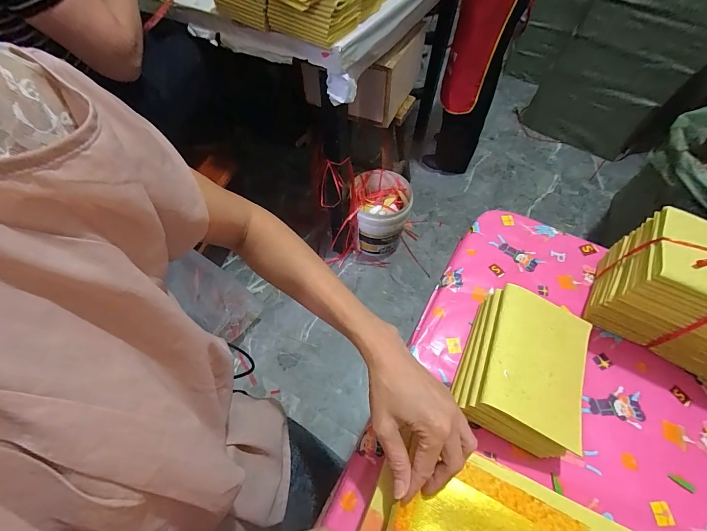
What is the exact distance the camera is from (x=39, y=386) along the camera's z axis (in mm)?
153

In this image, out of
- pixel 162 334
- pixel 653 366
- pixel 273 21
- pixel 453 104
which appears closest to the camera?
pixel 162 334

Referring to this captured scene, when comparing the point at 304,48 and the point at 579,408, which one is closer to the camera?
the point at 579,408

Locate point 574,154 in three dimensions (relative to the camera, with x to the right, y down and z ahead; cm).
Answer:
(111.5, -55.9, 166.9)

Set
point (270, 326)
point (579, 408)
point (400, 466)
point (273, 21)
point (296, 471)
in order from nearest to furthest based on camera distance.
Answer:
point (400, 466)
point (579, 408)
point (296, 471)
point (273, 21)
point (270, 326)

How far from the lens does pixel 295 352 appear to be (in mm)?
1195

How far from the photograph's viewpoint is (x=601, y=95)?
145.2 cm

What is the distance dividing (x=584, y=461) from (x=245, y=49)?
3.363 ft

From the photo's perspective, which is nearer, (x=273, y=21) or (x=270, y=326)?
(x=273, y=21)

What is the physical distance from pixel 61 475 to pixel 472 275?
47.3cm

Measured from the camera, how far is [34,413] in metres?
0.149

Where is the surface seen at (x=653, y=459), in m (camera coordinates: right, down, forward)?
(0.337, 0.217, 0.371)

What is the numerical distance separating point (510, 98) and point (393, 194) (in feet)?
3.793

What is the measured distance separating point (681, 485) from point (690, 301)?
0.653 feet

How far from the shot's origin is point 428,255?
4.623ft

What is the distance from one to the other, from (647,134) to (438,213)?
1.094 m

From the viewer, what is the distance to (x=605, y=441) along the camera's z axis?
0.383m

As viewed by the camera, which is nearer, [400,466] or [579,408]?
[400,466]

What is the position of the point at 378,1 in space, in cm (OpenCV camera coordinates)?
(6.0, -62.8, 78.7)

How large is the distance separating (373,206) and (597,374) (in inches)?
38.29

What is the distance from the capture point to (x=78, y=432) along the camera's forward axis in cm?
16.3

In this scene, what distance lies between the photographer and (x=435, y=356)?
432 mm

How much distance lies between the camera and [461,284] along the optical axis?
1.597ft
